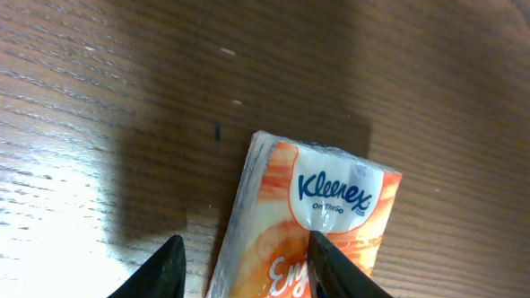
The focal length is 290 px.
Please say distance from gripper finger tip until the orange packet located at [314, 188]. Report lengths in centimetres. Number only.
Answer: 3.3
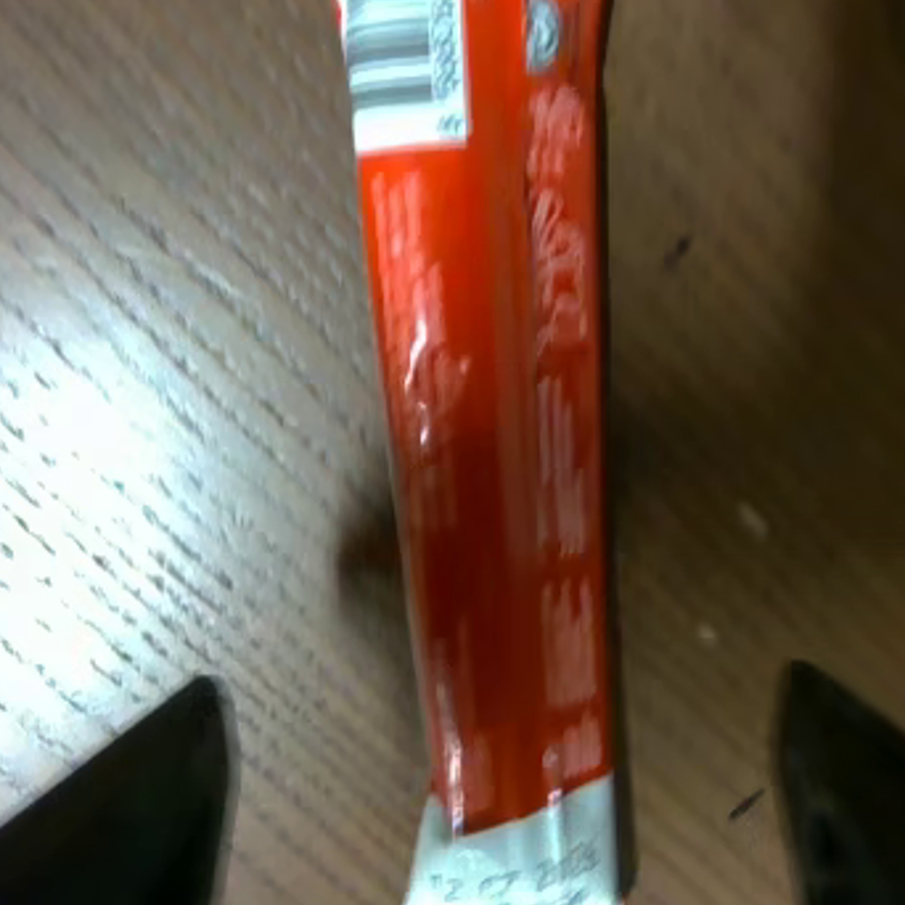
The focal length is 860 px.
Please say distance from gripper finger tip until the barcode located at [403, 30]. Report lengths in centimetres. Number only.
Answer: 7.6
